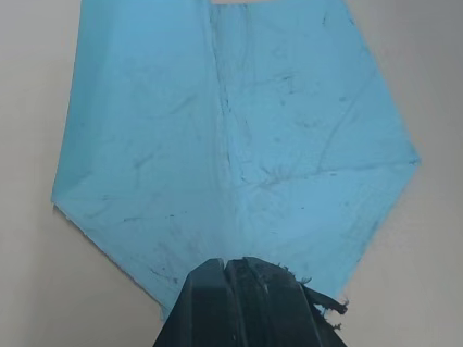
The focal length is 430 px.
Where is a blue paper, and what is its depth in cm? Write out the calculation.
Position in the image: (235, 129)
Opposite edges: (64, 137), (417, 158)
Apparent size = sqrt((417 - 64)^2 + (158 - 137)^2) = 354 px
Actual size: about 10.1 cm
Distance from the camera = focal length * actual size / apparent size = 430 * 10.1 / 354 = 12.3 cm
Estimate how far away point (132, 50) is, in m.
0.129
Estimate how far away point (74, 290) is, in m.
0.107
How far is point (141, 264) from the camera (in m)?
0.104
